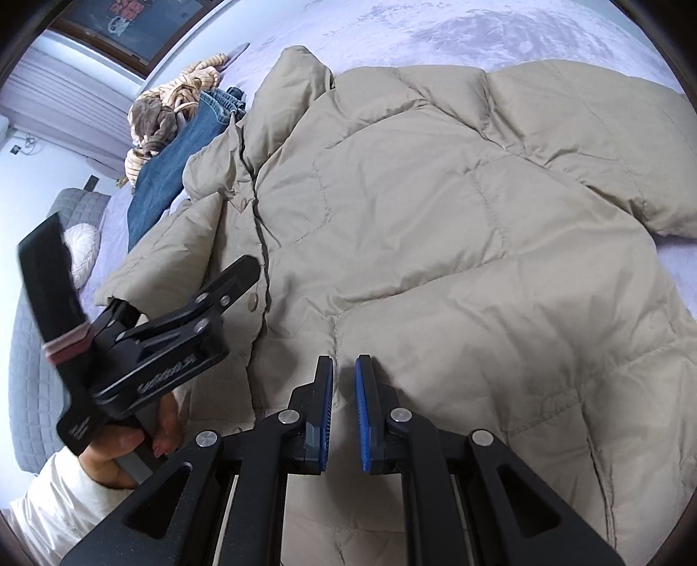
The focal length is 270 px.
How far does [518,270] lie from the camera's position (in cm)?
9.8

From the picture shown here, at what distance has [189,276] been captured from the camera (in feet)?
0.603

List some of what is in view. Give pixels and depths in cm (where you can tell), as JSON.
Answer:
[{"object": "jacket", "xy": [435, 217], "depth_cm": 13.0}, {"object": "grey quilted seat", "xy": [39, 348]}]

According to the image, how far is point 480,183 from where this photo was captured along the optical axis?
0.394 feet

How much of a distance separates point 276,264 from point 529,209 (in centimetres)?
16.6

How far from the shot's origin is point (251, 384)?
0.156m

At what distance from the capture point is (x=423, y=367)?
0.114 meters

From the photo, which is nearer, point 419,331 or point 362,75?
point 419,331

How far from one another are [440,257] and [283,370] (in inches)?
4.34

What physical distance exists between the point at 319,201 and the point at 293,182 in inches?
1.54

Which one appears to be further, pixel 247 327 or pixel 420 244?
pixel 247 327

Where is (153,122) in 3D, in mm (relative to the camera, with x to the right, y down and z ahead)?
(-544, -503, 508)

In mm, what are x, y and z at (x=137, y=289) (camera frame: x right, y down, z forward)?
(-141, -5, 146)

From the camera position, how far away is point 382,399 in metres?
0.091

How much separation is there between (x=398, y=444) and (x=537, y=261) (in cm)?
9.3

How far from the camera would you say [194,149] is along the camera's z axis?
0.455 meters

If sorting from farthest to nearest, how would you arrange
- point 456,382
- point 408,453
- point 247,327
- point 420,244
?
point 247,327, point 420,244, point 456,382, point 408,453

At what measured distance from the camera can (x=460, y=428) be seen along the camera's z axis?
0.099 meters
